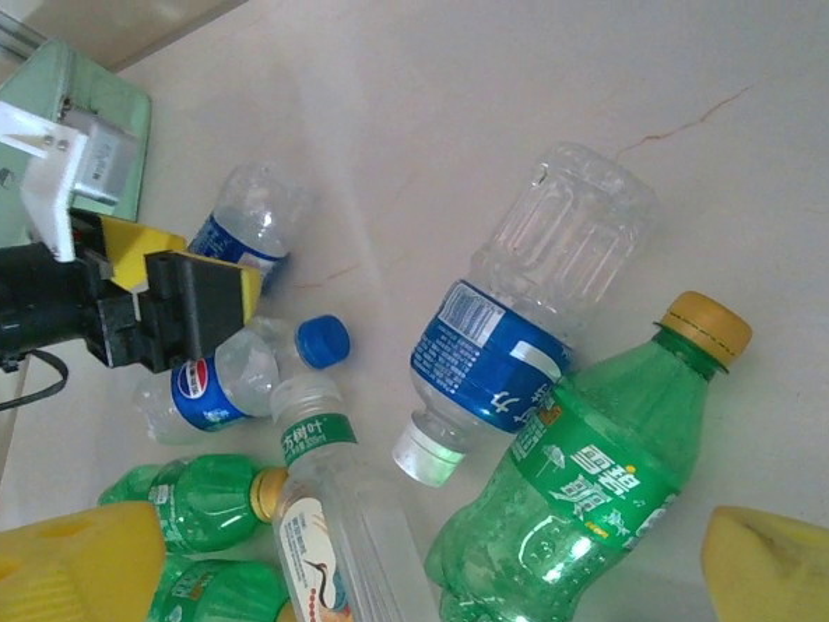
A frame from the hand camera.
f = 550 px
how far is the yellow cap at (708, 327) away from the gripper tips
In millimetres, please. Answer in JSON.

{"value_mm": 146}

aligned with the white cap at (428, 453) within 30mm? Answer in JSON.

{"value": false}

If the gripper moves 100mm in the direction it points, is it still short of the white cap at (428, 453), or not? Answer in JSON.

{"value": true}

